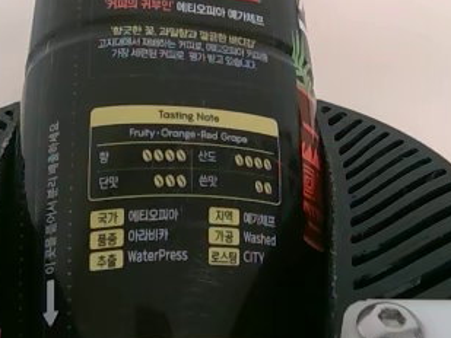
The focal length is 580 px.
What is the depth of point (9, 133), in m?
0.106
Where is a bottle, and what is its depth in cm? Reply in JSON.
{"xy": [164, 258], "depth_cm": 8.4}
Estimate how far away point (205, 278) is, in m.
0.084
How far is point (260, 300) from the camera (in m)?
0.086
